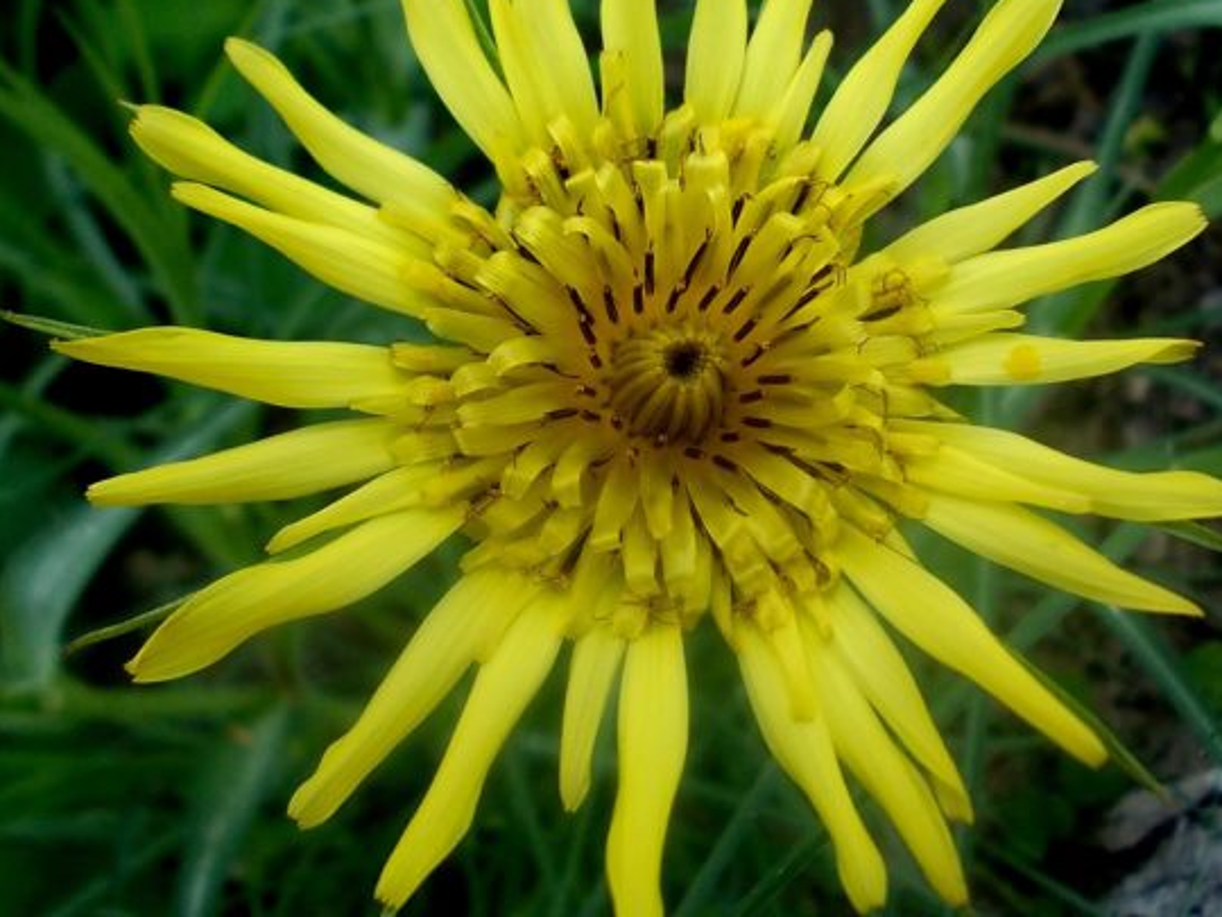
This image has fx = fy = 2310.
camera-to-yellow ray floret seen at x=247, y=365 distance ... 11.0 cm.
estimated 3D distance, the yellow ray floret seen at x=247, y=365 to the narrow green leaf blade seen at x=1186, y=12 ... 5.2 cm.
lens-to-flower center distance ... 11.6 cm.
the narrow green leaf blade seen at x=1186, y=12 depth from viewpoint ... 12.2 cm.
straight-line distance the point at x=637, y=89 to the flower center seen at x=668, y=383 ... 1.6 cm.
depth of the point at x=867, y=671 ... 11.2 cm.
